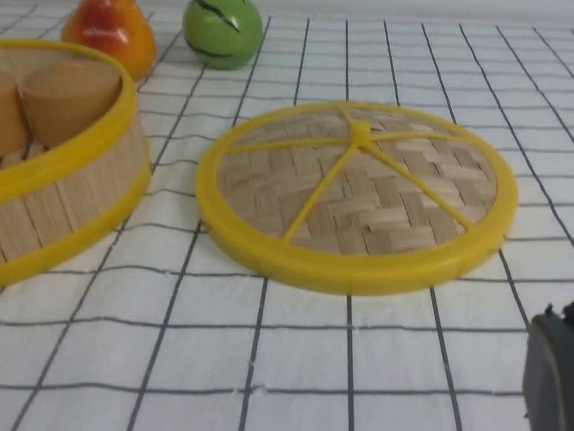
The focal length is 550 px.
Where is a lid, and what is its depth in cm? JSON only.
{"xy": [355, 195], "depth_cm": 34.1}
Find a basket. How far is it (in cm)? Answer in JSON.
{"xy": [41, 201], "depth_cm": 30.0}
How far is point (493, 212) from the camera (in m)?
0.35
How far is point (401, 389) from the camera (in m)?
0.26
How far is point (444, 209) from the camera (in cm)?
34.1
